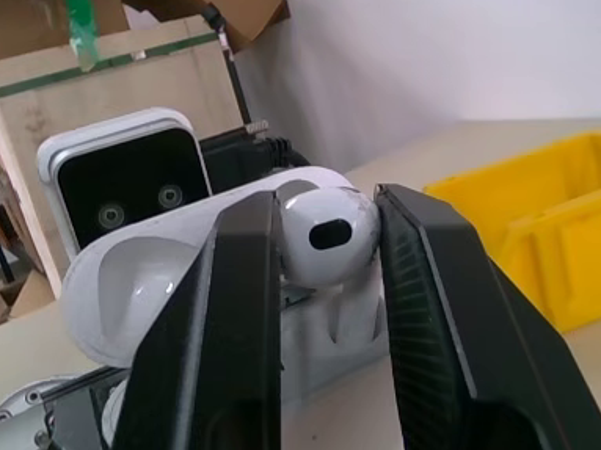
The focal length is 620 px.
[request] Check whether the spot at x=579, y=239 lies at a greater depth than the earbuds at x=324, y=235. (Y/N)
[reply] Y
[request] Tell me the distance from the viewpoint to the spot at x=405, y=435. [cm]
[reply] Approximately 7.6 centimetres
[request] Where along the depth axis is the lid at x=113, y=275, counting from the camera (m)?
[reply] Approximately 0.106 metres
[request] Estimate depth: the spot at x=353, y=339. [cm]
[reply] Approximately 10.4 centimetres
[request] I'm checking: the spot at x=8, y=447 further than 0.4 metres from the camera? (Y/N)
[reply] N
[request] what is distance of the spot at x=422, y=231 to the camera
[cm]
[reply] Approximately 7.8 centimetres
